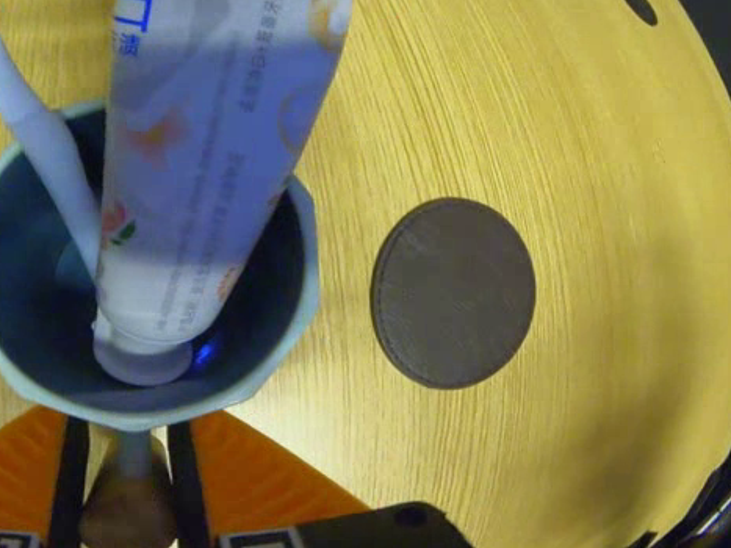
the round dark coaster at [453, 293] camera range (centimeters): 26.5
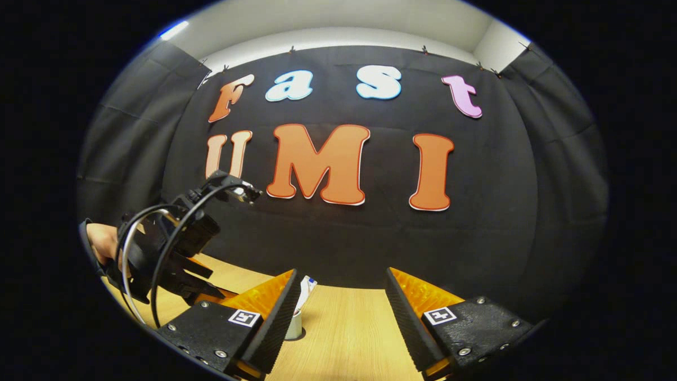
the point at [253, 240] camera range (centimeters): 63.9
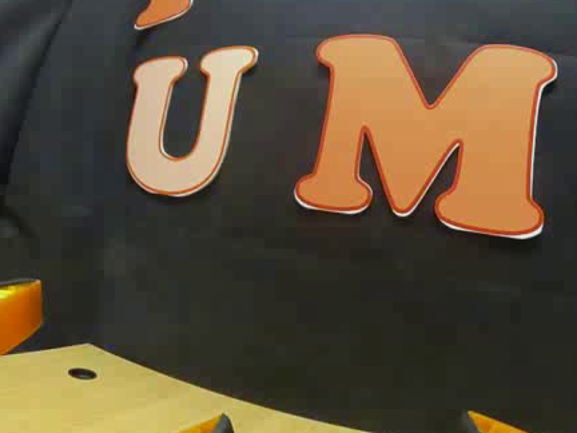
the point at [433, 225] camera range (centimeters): 54.5
